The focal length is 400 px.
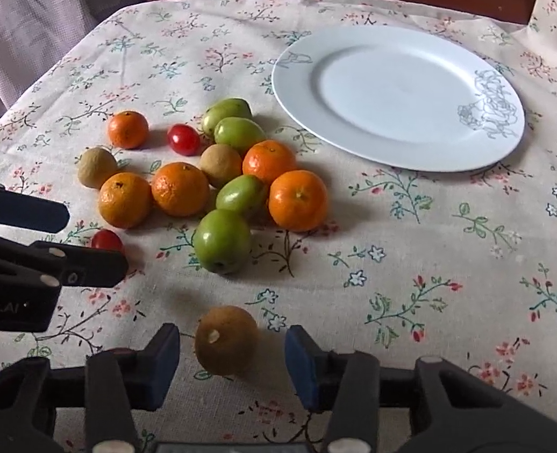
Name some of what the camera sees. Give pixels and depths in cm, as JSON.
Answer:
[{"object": "lone brown fruit", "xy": [227, 347], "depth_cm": 15.4}]

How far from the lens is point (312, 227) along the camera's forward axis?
0.211m

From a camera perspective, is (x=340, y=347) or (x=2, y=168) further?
(x=2, y=168)

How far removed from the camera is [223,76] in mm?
330

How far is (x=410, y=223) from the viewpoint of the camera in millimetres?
221

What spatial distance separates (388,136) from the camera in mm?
263

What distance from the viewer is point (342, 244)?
21.2cm

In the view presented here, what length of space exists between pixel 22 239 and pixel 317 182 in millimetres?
190

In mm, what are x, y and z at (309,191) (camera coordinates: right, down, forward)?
(16, -18, 205)

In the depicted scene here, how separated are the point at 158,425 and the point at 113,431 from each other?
0.359ft

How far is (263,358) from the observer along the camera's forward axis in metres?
0.174

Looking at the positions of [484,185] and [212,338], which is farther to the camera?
[484,185]

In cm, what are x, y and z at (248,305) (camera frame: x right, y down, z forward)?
(-1.4, 3.8, 19.2)

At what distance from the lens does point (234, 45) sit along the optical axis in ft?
1.213

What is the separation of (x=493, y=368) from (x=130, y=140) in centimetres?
26.6

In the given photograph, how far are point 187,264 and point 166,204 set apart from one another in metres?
0.036

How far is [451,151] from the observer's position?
244 mm

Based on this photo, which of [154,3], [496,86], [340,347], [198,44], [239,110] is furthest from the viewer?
[154,3]
